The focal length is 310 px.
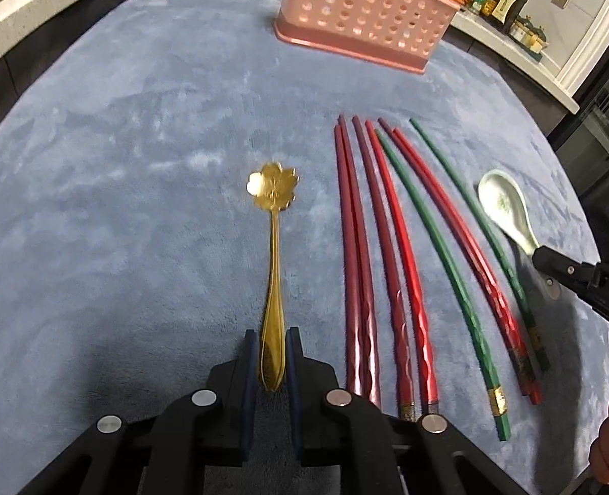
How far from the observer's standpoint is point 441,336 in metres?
0.162

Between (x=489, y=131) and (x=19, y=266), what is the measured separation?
444mm

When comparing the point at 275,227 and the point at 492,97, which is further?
the point at 492,97

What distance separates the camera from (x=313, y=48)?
10.87 inches

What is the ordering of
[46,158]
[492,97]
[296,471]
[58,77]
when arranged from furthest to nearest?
[492,97]
[58,77]
[46,158]
[296,471]

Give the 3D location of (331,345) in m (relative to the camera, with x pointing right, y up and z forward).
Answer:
(0.013, -0.046, 0.143)

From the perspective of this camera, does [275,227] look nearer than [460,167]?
Yes

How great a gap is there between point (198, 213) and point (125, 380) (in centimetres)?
9.2

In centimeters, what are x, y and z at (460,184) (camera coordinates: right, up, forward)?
(13.0, 5.2, 23.0)

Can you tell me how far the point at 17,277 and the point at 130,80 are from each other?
0.171 m

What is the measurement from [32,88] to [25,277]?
194 mm

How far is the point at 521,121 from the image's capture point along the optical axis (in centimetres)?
38.5

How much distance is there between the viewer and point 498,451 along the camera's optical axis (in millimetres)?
136

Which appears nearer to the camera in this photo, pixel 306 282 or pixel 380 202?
pixel 306 282

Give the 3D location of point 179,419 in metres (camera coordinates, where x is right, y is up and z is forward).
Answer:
(-0.030, -0.042, 0.064)

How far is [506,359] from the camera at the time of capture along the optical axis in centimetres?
16.9

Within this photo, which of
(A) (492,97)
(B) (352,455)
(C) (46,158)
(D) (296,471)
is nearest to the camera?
(B) (352,455)

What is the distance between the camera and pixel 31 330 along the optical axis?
10.2cm

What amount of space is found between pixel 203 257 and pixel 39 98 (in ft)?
0.699

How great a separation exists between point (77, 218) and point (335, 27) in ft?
0.944

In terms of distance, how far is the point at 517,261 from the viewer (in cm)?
21.3

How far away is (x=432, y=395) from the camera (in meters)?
0.141

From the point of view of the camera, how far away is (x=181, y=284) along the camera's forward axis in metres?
0.136
